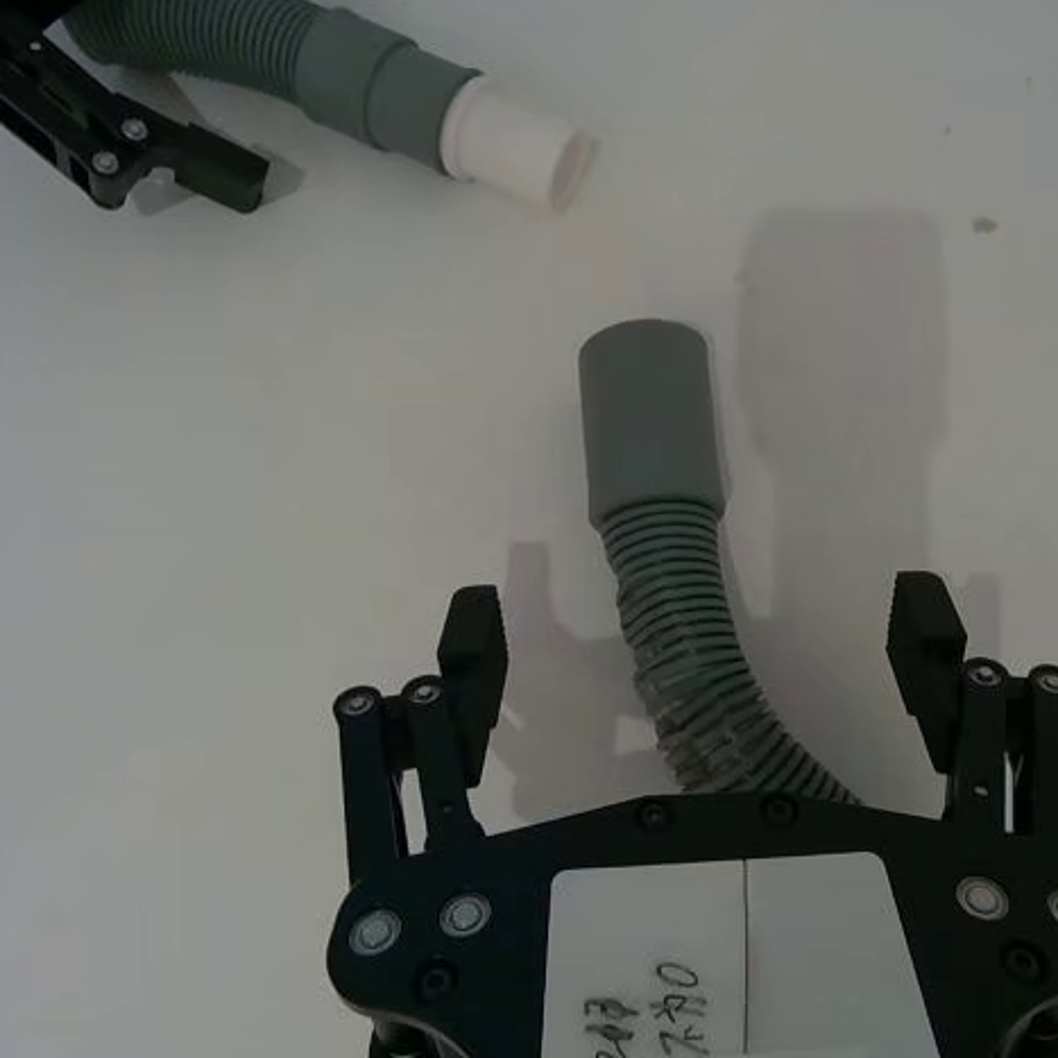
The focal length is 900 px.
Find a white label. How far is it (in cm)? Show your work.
Location: (741, 959)
Endpoints: (549, 956), (909, 956)
Apparent size = 909 - 549 = 360 px
Actual size: about 4.0 cm
Depth = focal length * actual size / apparent size = 900 * 4.0 / 360 = 10.0 cm
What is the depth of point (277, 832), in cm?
18.6
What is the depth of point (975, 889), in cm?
10.5
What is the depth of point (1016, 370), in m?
0.209
